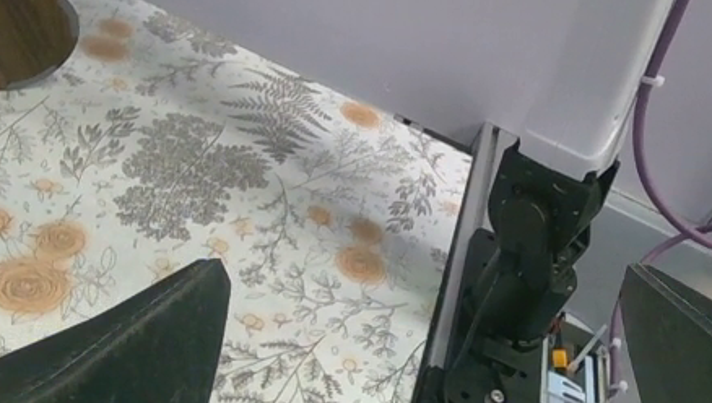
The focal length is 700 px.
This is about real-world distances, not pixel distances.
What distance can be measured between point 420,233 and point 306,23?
310 mm

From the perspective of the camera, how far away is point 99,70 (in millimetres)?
608

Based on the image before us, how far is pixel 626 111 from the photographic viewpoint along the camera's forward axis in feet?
1.378

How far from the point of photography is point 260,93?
67.0cm

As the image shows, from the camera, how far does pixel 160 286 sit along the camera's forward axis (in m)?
0.131

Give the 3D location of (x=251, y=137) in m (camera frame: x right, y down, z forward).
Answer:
(-0.087, -0.055, 0.609)

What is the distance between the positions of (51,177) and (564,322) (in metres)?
0.400

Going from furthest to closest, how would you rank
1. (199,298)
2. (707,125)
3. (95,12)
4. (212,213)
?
1. (707,125)
2. (95,12)
3. (212,213)
4. (199,298)

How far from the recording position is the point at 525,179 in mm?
444

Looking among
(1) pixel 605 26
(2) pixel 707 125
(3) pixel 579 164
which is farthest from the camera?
(2) pixel 707 125

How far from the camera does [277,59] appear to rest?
2.637 ft

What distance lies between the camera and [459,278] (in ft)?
1.836

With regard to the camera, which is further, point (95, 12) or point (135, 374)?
point (95, 12)

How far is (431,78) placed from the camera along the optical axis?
776mm

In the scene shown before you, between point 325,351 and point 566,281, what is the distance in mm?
173

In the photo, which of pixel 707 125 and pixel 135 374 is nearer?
pixel 135 374

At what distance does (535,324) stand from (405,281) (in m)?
0.105

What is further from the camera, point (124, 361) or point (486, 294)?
point (486, 294)

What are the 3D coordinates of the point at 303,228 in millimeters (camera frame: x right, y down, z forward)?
(-39, 20, 544)

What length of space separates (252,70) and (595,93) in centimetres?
38.2

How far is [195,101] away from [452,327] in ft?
0.973

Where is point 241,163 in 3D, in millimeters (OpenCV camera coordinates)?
(-90, -31, 578)

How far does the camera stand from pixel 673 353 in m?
0.114
